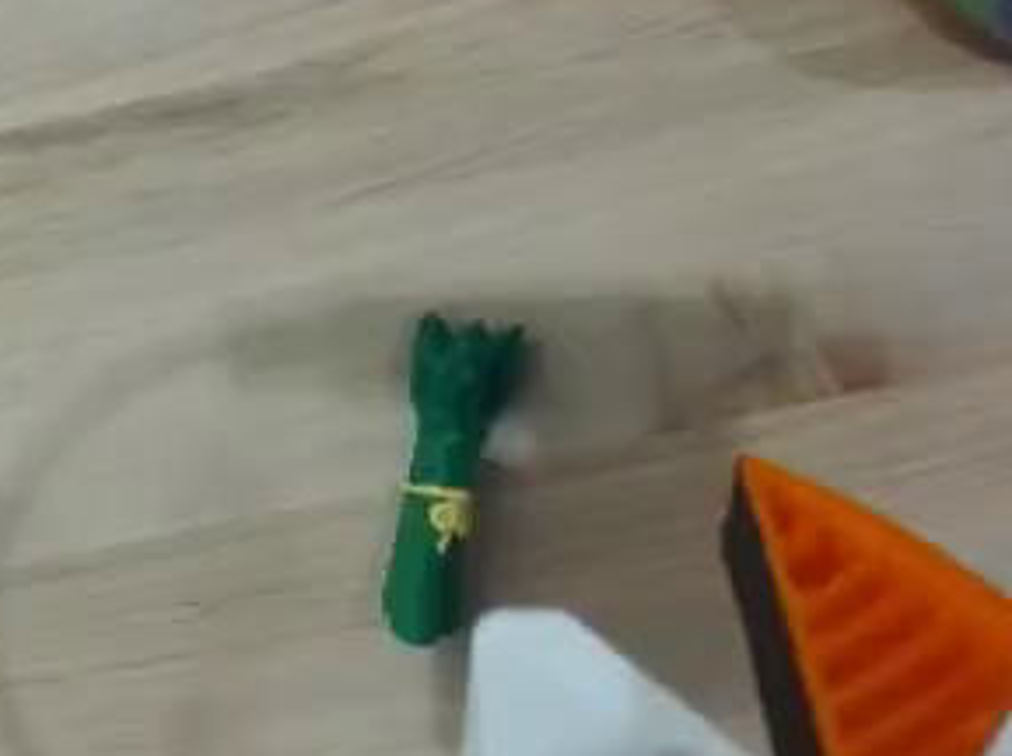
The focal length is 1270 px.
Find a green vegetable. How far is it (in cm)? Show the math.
Pixel: (442, 474)
Edges: (426, 644), (472, 318)
Apparent size = √((472 - 426)² + (644 - 318)²) = 329 px
Physical size ≈ 10.4 cm
Distance = focal length · physical size / apparent size = 1270 · 10.4 / 329 = 40.1 cm
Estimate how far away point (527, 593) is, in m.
0.411
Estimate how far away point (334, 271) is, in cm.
42.2
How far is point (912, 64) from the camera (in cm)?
41.6
